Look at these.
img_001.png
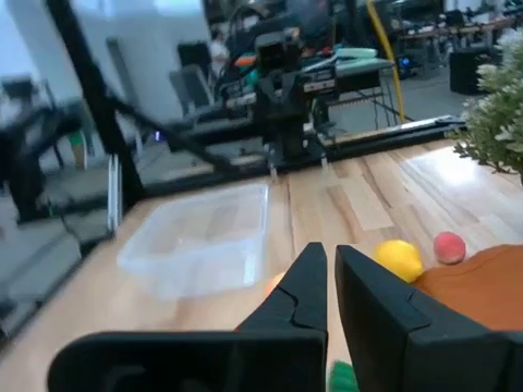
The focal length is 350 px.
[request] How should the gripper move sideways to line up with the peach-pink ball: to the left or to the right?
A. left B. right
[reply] B
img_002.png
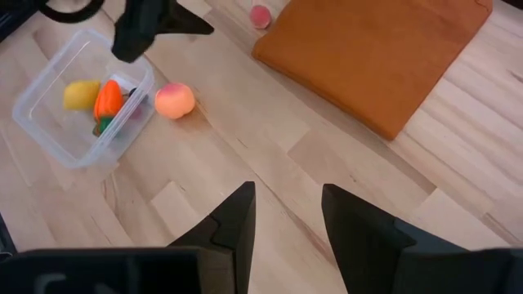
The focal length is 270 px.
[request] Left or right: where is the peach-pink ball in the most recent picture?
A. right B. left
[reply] B
